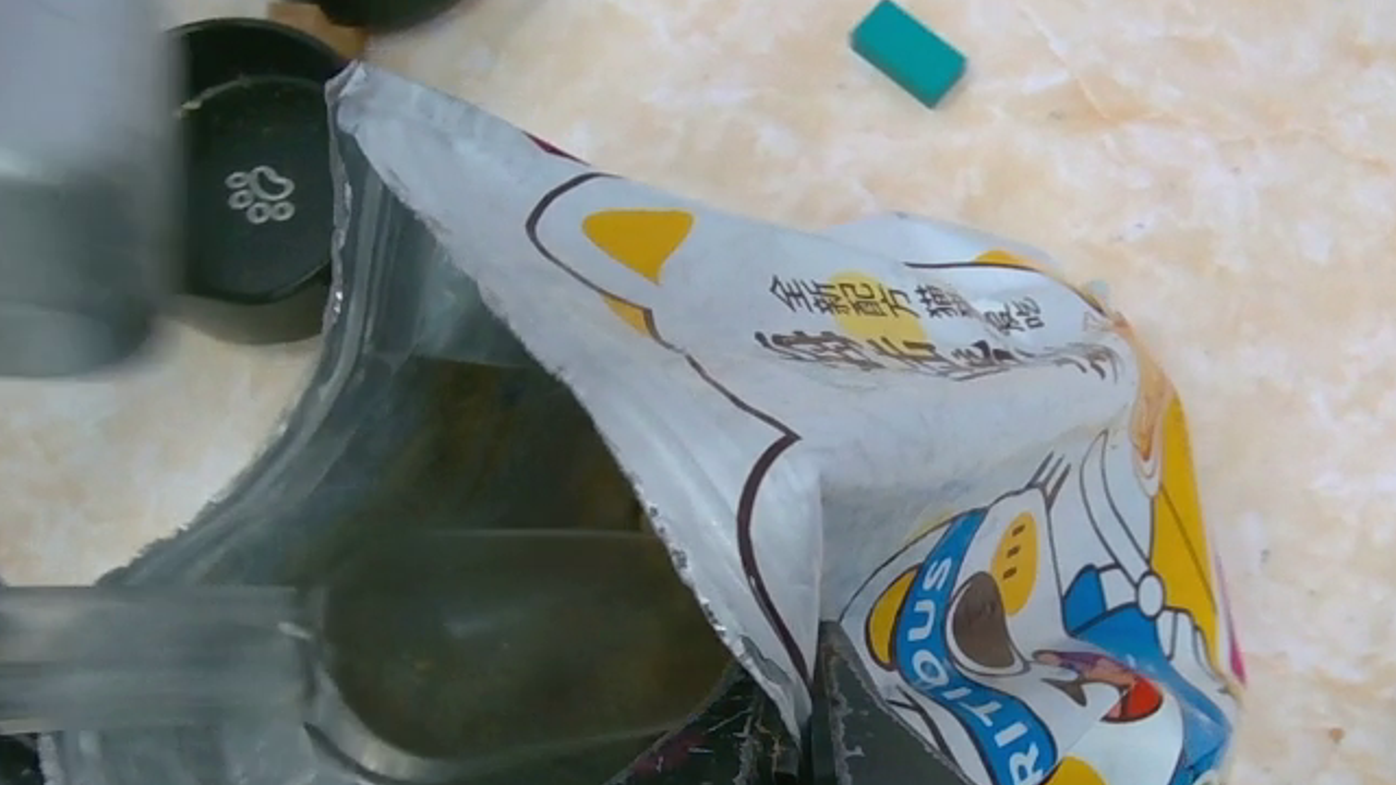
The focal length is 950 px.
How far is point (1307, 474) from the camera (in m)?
0.417
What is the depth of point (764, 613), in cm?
11.9
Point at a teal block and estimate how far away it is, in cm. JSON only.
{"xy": [899, 46], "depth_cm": 43.3}
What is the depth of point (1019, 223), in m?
0.433
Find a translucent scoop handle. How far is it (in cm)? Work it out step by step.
Location: (59, 657)
Edge pixels: (110, 587), (110, 727)
Size in pixels = 727 - 587 = 140 px
True size ≈ 2.7 cm
Depth = focal length · true size / size in pixels = 950 · 2.7 / 140 = 18.3 cm
